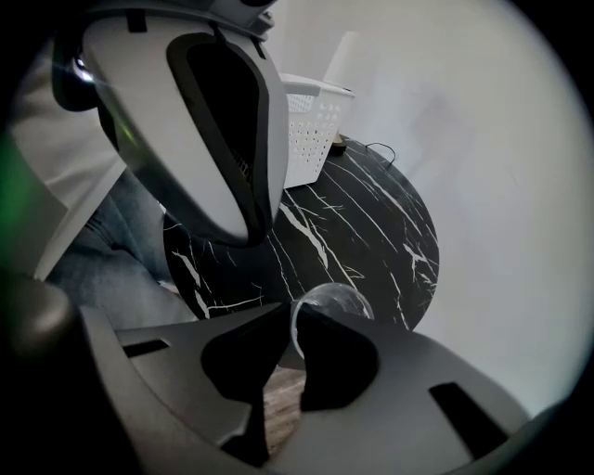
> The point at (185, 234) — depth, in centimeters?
approximately 23.1 centimeters
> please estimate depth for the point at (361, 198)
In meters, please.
approximately 0.350 meters
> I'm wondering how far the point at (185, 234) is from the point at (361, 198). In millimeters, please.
approximately 418 millimeters
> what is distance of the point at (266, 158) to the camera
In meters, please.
approximately 0.048 meters
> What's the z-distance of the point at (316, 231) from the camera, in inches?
approximately 11.0 inches
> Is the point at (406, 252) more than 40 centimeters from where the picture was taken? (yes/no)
no
